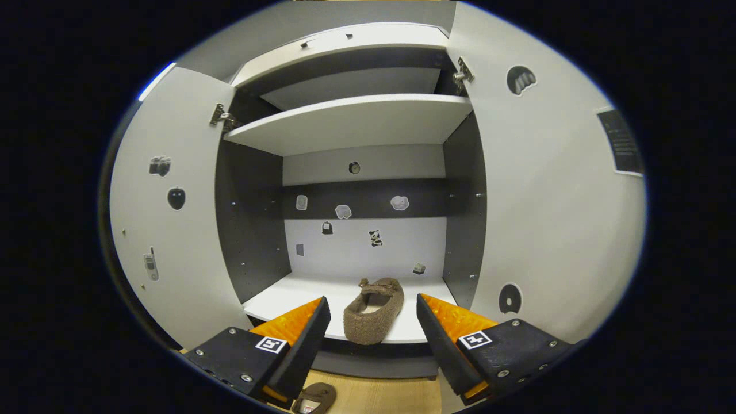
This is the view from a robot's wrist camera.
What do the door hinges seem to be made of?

They seem to be made of metal.

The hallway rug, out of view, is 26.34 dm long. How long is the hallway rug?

The hallway rug is 26.34 dm long.

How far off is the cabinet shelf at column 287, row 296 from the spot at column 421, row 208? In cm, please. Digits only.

47.3

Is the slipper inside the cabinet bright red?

No, it's brown.

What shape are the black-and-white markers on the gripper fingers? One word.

Square

